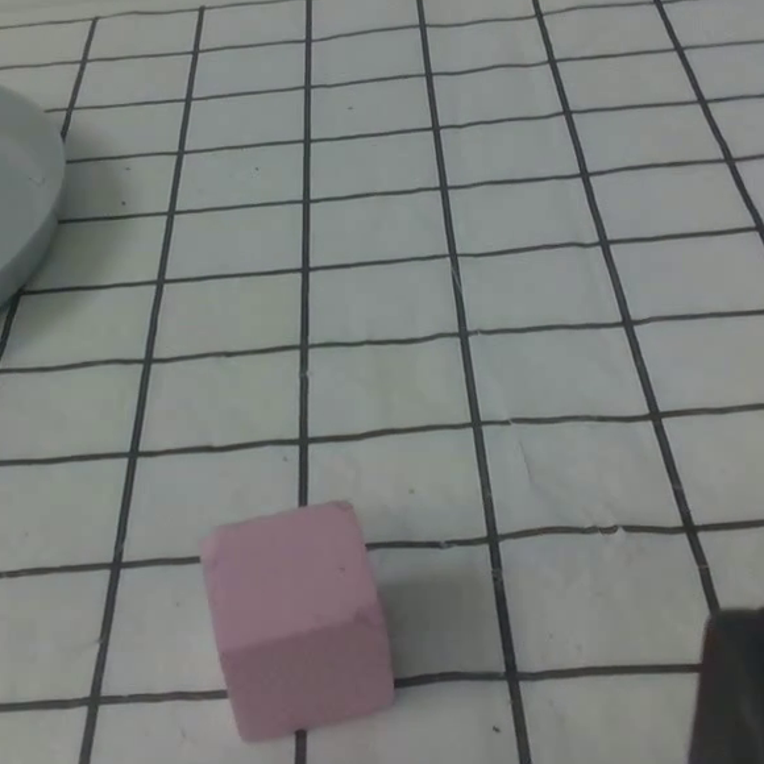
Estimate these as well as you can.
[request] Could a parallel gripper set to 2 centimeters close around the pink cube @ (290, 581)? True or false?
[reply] false
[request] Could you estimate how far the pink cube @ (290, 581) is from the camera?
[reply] about 24.7 centimeters
